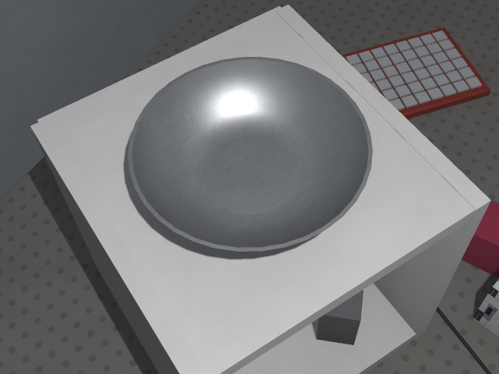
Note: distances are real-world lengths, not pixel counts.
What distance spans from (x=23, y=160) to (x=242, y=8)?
0.429 metres

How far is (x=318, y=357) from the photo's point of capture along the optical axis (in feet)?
2.268

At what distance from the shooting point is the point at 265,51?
0.596 meters

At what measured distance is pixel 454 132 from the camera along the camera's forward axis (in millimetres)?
870

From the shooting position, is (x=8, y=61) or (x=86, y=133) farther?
(x=8, y=61)

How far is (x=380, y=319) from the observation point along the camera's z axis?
2.337 feet

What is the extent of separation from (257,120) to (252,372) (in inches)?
11.10

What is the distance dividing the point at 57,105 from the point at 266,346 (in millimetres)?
763

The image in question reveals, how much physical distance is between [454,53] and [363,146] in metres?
0.507

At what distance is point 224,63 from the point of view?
0.534m

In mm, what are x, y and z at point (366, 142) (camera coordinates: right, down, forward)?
(85, -32, 486)

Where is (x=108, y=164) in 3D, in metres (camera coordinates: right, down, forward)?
(-0.112, -0.018, 0.531)

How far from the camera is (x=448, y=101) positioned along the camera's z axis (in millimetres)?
883

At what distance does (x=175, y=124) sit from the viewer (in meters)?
0.526

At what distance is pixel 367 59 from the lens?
92.4 cm

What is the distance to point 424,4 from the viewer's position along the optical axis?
100.8 centimetres

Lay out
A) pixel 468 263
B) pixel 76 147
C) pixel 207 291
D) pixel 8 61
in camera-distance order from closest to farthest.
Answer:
pixel 207 291 → pixel 76 147 → pixel 468 263 → pixel 8 61

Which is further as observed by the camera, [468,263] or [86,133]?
[468,263]

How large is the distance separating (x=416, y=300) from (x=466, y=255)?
0.126 metres

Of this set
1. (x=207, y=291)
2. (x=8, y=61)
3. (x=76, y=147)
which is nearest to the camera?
(x=207, y=291)

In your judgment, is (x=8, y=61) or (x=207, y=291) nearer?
(x=207, y=291)

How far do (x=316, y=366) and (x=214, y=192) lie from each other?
271mm

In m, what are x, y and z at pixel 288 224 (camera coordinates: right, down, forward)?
(0.028, 0.027, 0.484)
